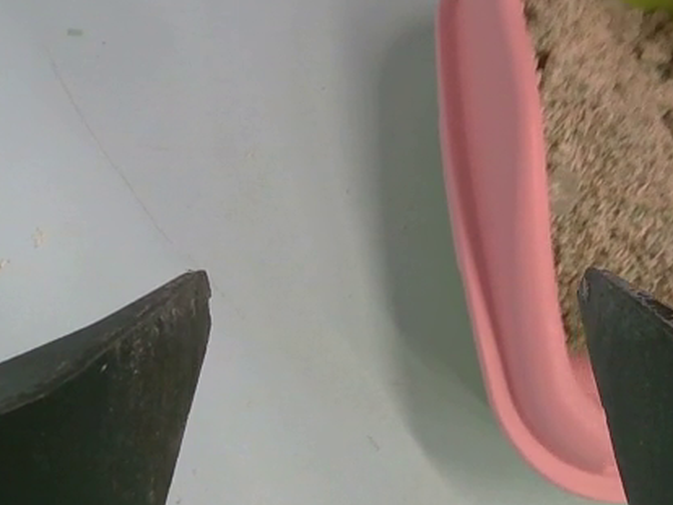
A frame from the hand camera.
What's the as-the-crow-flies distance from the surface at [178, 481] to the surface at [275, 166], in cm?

approximately 21 cm

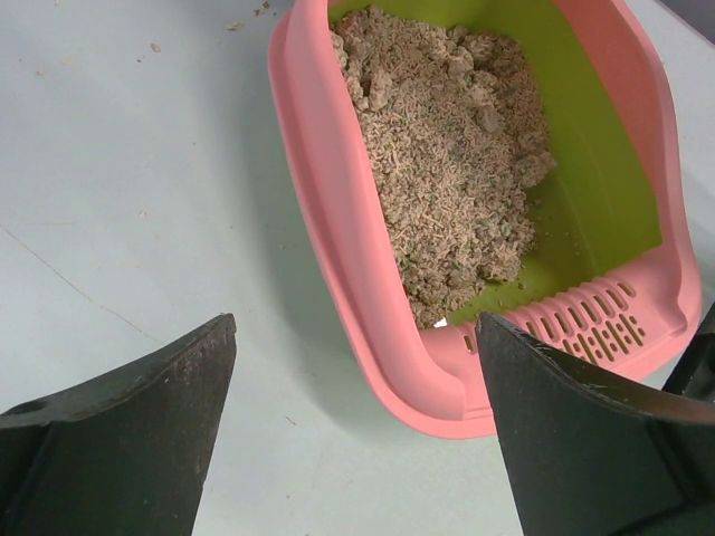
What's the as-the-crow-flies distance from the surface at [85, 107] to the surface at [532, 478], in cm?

approximately 44 cm

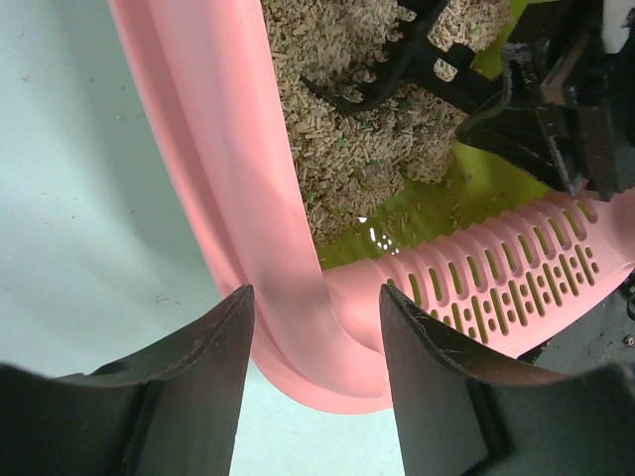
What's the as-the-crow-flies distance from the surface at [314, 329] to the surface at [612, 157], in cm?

approximately 13 cm

